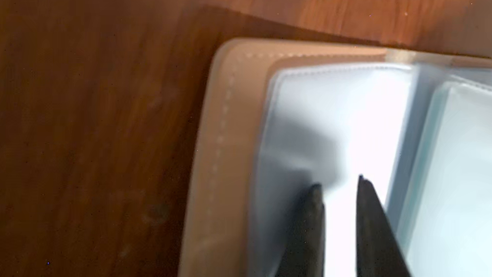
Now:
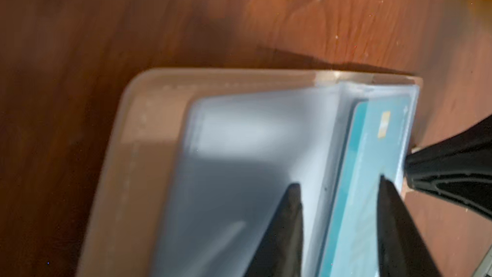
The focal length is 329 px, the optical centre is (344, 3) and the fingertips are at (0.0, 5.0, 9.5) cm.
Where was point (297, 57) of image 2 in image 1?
[364, 33]
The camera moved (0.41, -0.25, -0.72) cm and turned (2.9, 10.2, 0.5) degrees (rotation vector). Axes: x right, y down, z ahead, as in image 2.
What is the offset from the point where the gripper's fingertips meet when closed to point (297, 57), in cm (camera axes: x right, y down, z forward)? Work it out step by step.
Same point in image 1: (364, 33)
Lens distortion: small
Corrected for the turn = (364, 33) rotated by (-2.9, -10.2, -0.5) degrees = (305, 50)
Parallax in x = 305 - 297 = 8 px, too small to triangulate
Depth by eye ~ 11.0 cm
Right of the camera = (x - centre x) * depth / focal length = (297 - 344) * 11.0 / 329 = -1.6 cm
Down from the camera = (y - centre y) * depth / focal length = (57 - 3) * 11.0 / 329 = 1.8 cm
Offset = (right, down, depth) - fingertips = (-1.6, 1.8, 11.0) - (0.0, 5.0, 9.5) = (-1.6, -3.2, 1.5) cm
Between the fingers? no
